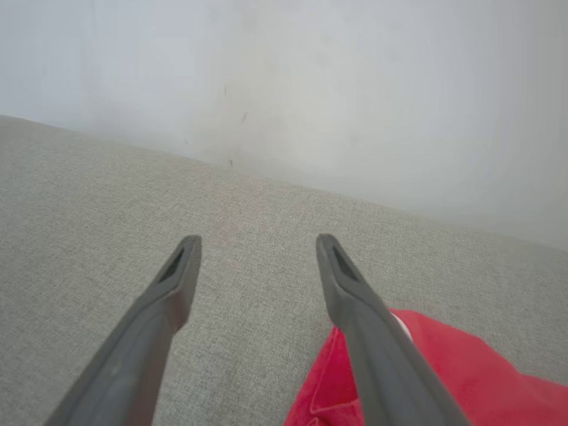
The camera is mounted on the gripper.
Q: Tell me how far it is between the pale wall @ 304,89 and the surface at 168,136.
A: It comes to 281 millimetres.
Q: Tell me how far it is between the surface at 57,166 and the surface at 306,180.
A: It comes to 353 millimetres.
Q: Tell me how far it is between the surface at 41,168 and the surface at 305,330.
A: It comes to 316 millimetres.
